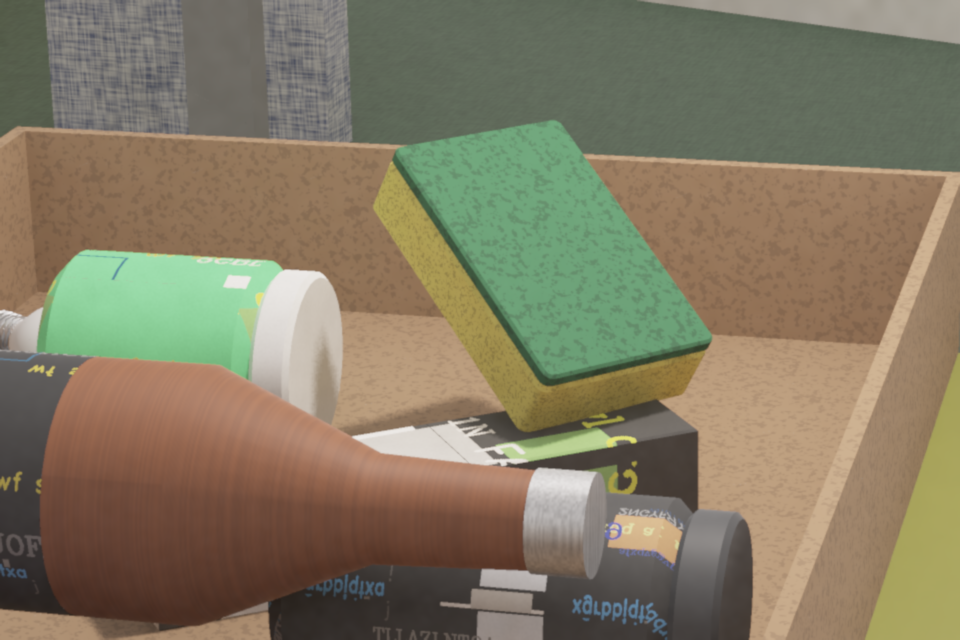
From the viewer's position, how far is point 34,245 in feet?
4.27

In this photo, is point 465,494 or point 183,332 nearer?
point 465,494

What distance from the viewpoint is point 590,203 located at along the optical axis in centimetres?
108.0

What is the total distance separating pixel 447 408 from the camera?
116.3 centimetres

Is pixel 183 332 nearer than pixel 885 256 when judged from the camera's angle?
Yes

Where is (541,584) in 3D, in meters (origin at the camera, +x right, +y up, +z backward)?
(0.018, -0.077, -0.879)

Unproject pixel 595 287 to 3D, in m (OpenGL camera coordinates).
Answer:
(0.040, 0.011, -1.050)

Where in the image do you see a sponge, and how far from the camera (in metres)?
[540, 274], 1.046 metres

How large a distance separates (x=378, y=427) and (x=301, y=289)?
3.26 inches

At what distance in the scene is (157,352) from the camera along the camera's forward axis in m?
1.08

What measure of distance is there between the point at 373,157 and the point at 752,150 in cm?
299.3

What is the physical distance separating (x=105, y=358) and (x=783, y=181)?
0.40 metres

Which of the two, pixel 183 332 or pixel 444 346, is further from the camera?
pixel 444 346

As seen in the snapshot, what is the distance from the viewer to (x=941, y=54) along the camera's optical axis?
4671mm

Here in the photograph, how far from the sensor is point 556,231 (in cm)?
106.4

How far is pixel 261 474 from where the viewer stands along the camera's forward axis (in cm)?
84.7

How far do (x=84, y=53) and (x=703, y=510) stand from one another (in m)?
3.47

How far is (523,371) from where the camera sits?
1.02 metres
